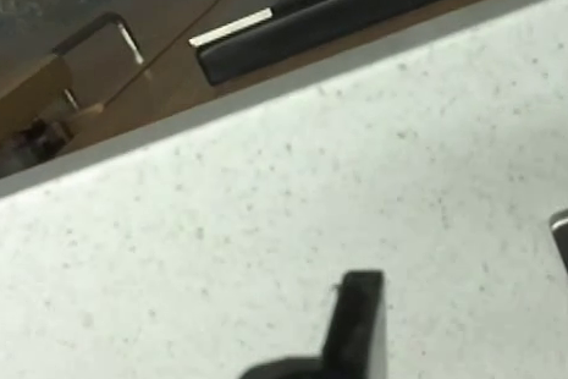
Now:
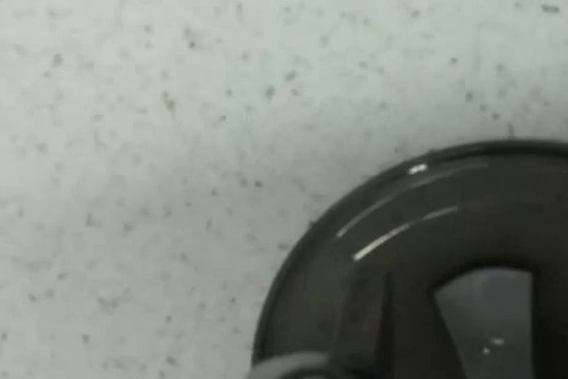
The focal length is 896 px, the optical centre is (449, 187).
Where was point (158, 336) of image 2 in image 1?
out of view
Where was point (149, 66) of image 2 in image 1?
out of view
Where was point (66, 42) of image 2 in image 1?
out of view
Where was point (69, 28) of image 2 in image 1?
out of view
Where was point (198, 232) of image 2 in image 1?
out of view
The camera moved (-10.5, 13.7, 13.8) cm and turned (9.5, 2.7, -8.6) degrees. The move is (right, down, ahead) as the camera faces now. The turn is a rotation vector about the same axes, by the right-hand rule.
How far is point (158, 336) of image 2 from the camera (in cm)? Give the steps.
In image 1: out of view, so can't triangulate
Estimated depth ≈ 19.5 cm
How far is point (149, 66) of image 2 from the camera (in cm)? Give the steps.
In image 1: out of view, so can't triangulate
Estimated depth ≈ 17.8 cm
